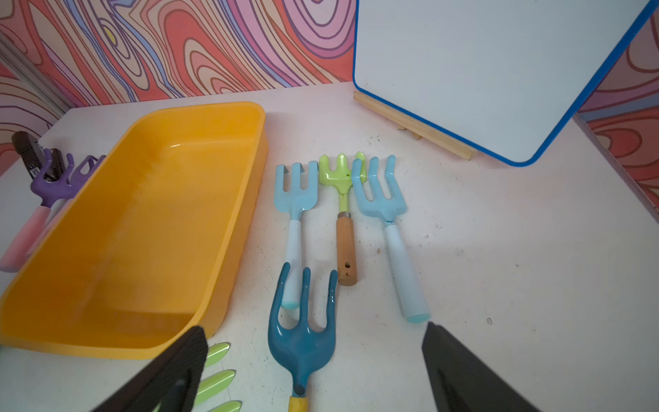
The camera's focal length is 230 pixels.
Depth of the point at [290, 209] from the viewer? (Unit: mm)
326 millimetres
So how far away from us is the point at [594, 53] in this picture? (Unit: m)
0.210 metres
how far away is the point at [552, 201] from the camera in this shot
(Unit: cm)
31.9 centimetres
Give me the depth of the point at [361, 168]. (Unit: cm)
35.1 centimetres
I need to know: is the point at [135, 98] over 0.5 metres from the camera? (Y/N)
Y
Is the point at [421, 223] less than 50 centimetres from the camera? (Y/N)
Y
